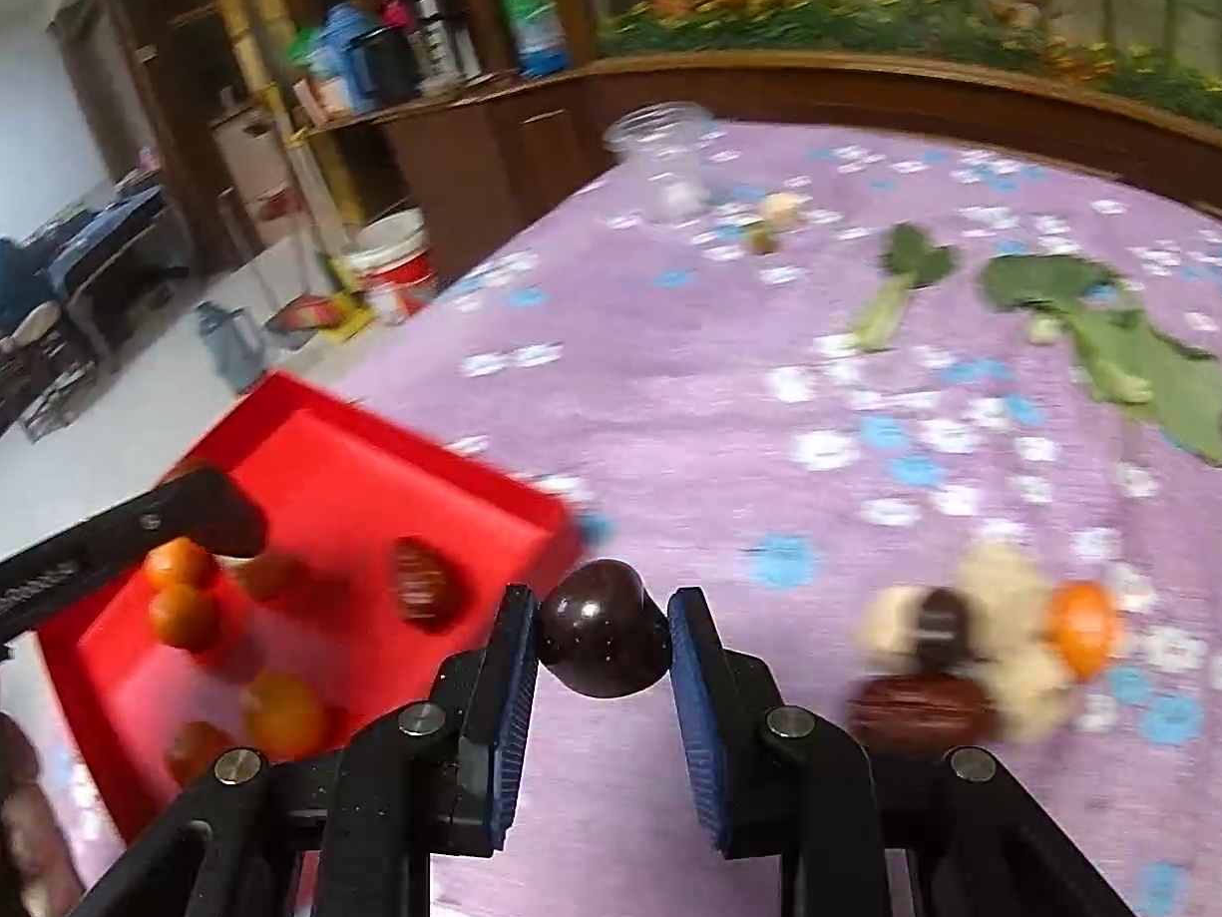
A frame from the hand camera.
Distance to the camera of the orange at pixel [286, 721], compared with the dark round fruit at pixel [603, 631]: farther.
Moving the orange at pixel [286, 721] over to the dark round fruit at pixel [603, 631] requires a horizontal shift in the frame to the right.
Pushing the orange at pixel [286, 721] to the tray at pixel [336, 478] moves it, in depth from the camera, farther
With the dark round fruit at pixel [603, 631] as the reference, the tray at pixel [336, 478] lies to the left in the picture.
